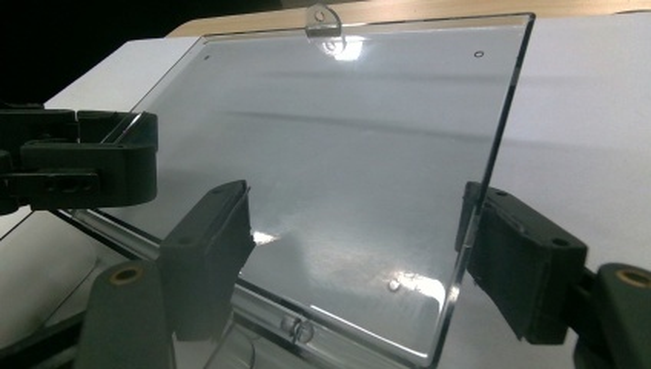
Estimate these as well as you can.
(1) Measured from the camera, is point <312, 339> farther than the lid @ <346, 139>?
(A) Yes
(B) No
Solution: B
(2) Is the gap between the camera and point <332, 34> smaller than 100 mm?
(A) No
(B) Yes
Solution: A
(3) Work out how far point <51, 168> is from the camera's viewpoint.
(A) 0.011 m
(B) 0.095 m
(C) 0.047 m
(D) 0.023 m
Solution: B
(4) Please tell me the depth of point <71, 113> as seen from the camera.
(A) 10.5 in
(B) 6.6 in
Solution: B
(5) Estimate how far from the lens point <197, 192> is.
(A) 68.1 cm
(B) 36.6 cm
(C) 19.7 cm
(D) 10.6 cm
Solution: C
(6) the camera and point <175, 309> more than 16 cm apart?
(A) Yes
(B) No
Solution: B
